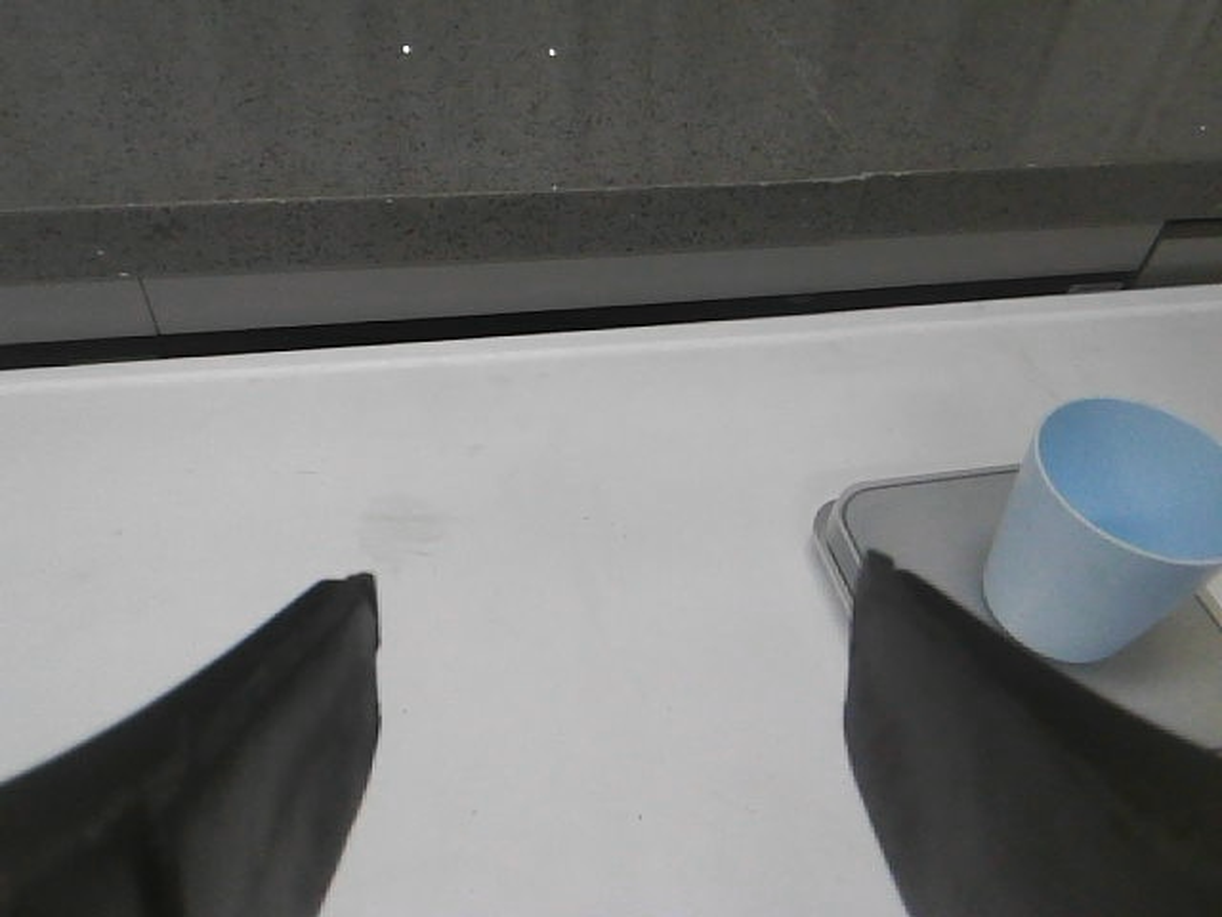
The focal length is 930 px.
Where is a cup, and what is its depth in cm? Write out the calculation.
Pixel: (1100, 591)
Edge pixels: (1068, 659), (1159, 410)
Apparent span = sqrt((1159 - 1068)^2 + (659 - 410)^2) = 265 px
Physical span ≈ 9.9 cm
Depth = focal length * physical span / apparent span = 930 * 9.9 / 265 = 34.7 cm
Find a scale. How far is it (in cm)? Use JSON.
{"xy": [930, 524], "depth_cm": 41.1}
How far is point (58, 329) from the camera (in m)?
0.49
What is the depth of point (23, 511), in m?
0.43
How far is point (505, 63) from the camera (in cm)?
55.6
